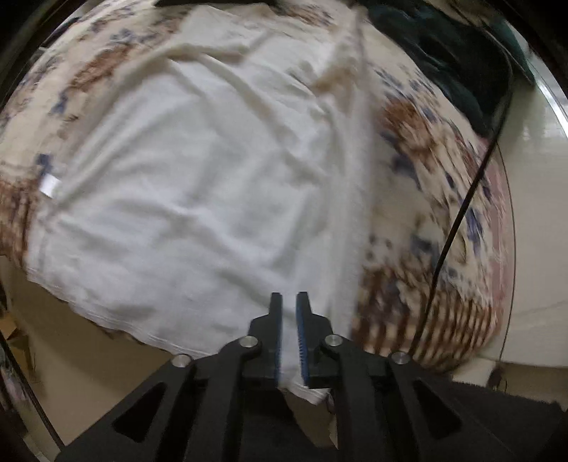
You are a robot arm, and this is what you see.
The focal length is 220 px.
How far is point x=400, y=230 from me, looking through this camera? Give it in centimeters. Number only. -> 22.2
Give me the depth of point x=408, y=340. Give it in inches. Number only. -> 8.0
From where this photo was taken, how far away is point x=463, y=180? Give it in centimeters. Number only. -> 27.8
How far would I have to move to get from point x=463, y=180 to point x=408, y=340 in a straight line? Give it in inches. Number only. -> 11.5
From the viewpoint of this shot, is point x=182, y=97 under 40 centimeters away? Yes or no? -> yes
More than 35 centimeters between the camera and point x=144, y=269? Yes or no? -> no
